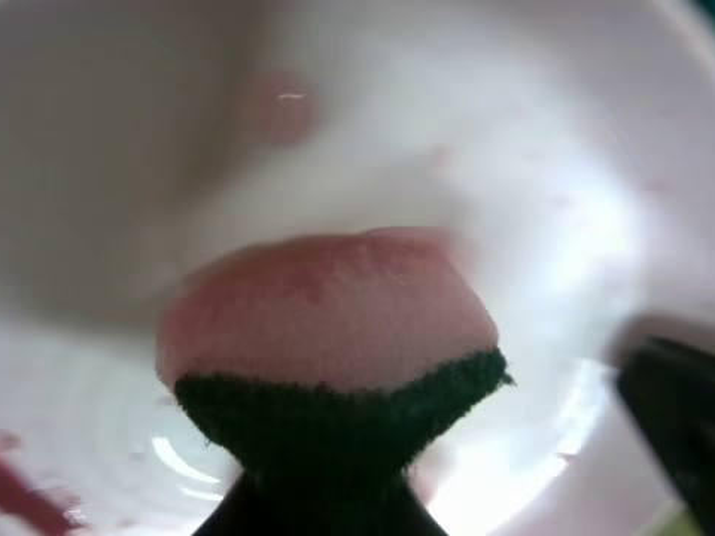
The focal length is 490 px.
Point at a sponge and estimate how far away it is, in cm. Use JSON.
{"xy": [329, 358], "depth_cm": 6.8}
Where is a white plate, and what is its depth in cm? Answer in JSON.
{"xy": [535, 124], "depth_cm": 7.1}
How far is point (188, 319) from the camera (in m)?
0.080
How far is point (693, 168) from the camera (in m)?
0.074
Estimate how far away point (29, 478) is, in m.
0.101
